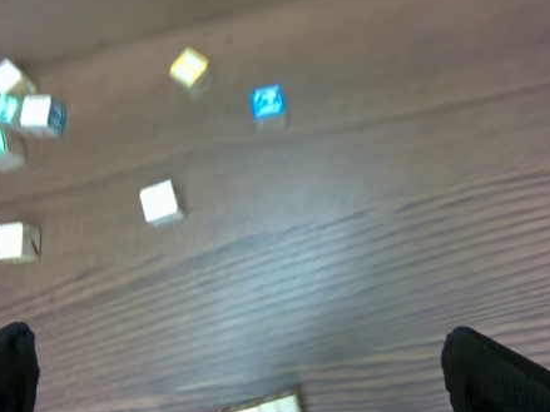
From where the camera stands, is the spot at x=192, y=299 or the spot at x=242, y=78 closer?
the spot at x=192, y=299

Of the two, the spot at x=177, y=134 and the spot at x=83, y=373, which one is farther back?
the spot at x=177, y=134

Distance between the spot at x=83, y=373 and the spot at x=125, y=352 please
approximately 4.4 centimeters

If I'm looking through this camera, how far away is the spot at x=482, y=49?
approximately 42.1 centimeters

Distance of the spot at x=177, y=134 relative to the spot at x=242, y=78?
approximately 9.2 centimeters

